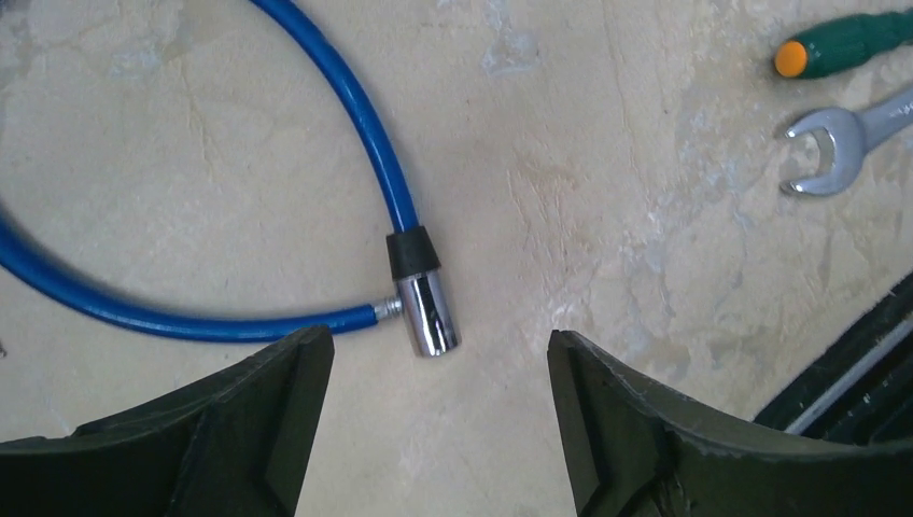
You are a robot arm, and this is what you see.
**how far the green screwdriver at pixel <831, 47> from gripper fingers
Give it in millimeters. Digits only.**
238

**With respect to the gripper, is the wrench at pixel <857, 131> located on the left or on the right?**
right

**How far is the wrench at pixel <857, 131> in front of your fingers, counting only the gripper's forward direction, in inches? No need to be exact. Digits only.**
5

